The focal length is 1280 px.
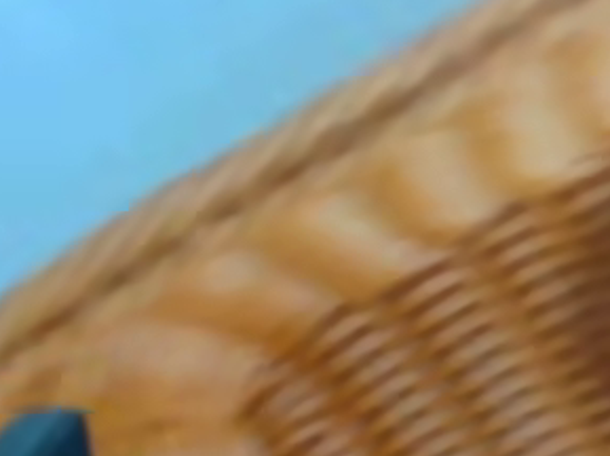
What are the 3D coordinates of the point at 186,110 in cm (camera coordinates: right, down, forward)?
(-2.9, -2.8, 31.3)

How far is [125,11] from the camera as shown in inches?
12.28

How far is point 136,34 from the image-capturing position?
1.024 ft

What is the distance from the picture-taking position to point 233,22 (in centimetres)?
31.2

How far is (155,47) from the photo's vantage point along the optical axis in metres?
0.312

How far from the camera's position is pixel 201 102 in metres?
0.313

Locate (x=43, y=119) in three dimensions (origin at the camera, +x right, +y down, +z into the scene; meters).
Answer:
(-0.063, -0.026, 0.313)

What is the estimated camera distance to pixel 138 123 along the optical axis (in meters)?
0.313

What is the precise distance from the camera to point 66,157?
0.314m

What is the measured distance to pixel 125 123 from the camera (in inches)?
12.34

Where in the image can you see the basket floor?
(421, 368)
